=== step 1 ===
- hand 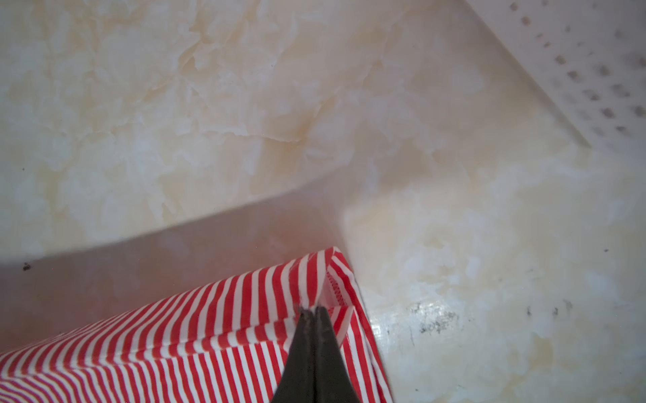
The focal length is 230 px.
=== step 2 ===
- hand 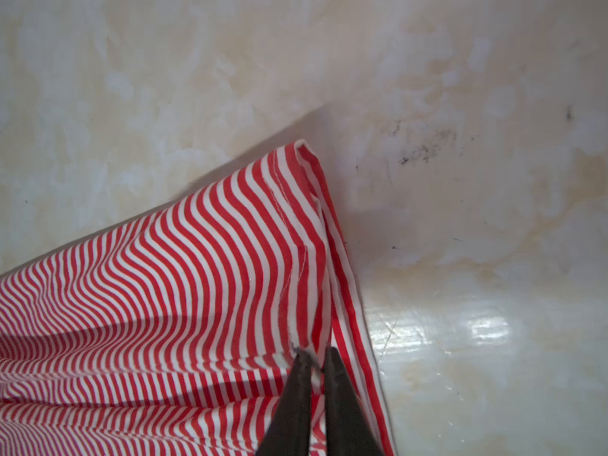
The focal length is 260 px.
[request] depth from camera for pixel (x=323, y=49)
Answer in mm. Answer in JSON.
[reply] {"answer_mm": 127}
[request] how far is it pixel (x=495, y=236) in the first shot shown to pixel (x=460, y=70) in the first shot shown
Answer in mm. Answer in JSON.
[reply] {"answer_mm": 100}
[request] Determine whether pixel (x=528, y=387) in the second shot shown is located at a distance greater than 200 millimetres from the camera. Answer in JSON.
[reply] {"answer": false}
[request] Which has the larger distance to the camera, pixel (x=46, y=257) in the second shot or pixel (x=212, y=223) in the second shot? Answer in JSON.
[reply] {"answer": "pixel (x=46, y=257) in the second shot"}
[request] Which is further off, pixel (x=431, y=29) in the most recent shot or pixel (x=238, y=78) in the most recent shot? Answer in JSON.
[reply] {"answer": "pixel (x=238, y=78) in the most recent shot"}
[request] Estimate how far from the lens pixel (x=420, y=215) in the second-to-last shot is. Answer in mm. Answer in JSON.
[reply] {"answer_mm": 148}
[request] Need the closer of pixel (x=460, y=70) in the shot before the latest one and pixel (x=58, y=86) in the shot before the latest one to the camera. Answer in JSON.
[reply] {"answer": "pixel (x=460, y=70) in the shot before the latest one"}
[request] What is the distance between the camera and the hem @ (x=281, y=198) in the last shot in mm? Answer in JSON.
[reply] {"answer_mm": 130}
